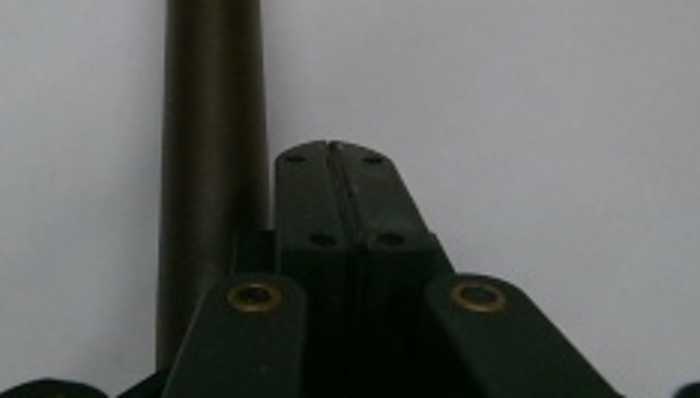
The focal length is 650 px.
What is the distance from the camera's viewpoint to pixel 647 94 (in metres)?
0.146

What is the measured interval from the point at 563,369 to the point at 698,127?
0.336ft

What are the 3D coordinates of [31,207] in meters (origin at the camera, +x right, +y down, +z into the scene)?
(-0.060, 0.002, 0.117)

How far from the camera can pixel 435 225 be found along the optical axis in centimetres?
12.8

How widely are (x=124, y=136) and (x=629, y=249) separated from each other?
0.333 feet

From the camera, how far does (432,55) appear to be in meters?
0.142

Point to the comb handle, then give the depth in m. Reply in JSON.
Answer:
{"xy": [210, 64], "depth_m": 0.104}

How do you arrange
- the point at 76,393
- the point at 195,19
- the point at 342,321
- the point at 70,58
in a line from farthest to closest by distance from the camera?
the point at 70,58
the point at 195,19
the point at 342,321
the point at 76,393

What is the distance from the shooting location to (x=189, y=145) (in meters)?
0.097

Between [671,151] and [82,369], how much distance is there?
124 mm

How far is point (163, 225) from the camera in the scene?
0.310ft

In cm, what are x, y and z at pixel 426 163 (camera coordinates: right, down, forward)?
(1.5, -0.7, 13.2)

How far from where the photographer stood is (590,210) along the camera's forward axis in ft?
0.439

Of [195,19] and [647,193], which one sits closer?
[195,19]

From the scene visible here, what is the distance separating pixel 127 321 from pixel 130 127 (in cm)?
3.9

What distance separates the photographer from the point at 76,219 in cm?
11.8

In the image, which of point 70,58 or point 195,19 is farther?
point 70,58

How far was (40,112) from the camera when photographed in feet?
0.408
